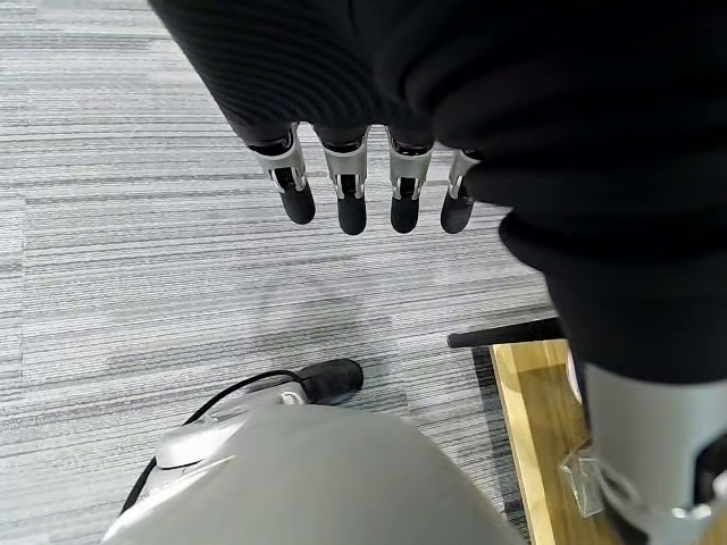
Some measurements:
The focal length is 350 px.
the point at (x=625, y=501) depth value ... 7.4 cm.
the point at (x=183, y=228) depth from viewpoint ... 60.4 cm.
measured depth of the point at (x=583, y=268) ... 5.7 cm.
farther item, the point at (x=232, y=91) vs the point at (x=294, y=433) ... The point at (x=294, y=433).
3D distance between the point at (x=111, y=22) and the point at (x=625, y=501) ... 94.9 cm.
